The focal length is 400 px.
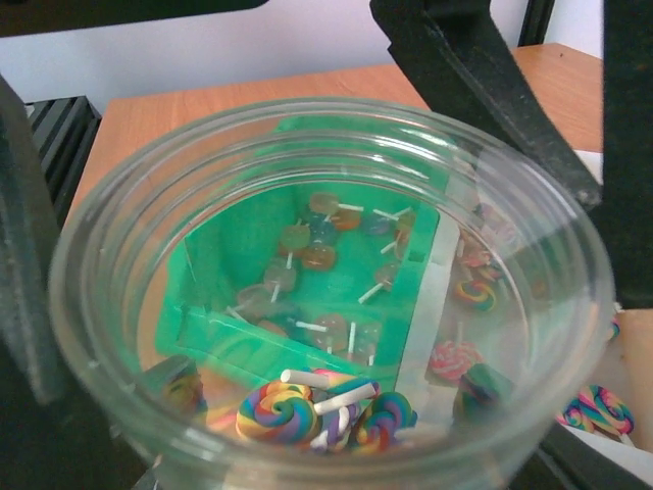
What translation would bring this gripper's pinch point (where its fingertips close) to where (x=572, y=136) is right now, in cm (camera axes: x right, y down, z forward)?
(25.4, -14.6, 31.6)

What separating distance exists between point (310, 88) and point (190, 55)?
0.19 meters

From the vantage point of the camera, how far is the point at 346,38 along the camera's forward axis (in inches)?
24.09

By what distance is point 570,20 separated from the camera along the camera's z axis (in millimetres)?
625

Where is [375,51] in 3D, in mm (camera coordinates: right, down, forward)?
(78, -307, 635)

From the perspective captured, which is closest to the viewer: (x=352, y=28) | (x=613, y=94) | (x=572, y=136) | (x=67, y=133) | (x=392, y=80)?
(x=613, y=94)

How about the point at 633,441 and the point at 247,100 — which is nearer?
the point at 633,441

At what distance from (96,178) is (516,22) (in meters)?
0.69

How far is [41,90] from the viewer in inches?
21.96

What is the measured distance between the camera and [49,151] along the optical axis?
1.458 ft

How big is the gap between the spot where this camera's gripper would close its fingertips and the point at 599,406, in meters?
0.16

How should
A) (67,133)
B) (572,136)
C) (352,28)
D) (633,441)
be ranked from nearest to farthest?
(633,441) < (572,136) < (67,133) < (352,28)

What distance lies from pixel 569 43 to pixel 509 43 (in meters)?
0.09

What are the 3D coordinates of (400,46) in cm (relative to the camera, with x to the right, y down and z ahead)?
(1.6, -4.3, 8.7)

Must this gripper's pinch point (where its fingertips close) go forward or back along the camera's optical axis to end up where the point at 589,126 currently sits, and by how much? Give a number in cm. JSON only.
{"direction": "forward", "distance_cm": 33.1}

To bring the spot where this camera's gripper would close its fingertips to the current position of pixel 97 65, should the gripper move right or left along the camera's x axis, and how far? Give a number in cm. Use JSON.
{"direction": "left", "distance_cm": 32.3}

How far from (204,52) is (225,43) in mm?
34

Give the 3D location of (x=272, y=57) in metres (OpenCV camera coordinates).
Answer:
(-0.082, -0.282, 0.602)

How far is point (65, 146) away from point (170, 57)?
0.656ft

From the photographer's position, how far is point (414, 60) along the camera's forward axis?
0.282 feet

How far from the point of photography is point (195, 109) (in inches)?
19.78

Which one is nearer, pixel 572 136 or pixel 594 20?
pixel 572 136

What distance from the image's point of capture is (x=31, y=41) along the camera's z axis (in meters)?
0.52

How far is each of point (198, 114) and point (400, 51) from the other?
0.46 m

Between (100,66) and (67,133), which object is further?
(100,66)

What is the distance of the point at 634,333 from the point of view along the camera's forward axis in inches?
9.00

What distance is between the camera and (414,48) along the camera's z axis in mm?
85
